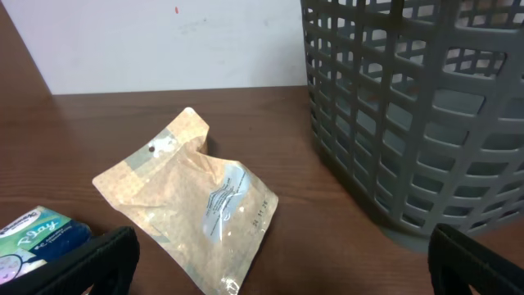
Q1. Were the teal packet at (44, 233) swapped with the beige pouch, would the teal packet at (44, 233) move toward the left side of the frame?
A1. no

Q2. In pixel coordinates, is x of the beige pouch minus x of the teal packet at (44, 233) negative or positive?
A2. positive

